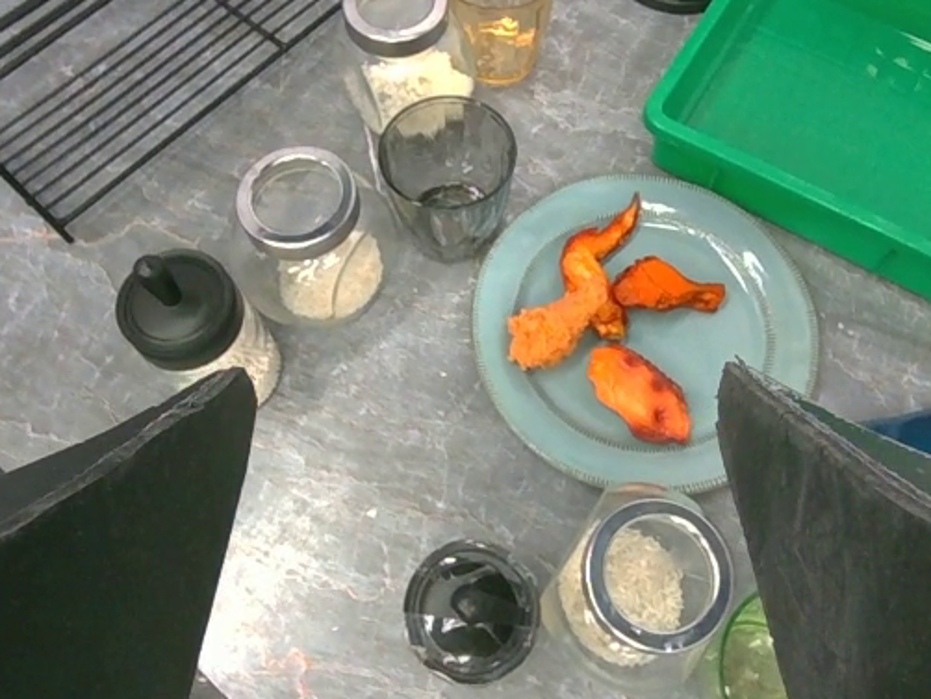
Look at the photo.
<question>If someone blew on the bead jar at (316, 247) from the side facing the middle of the photo, which way would it drift in the image, left or right?</question>
<answer>left</answer>
<question>With the picture turned half a revolution, where would the bead jar lie relative to the gripper, left or right?</question>
<answer>right</answer>
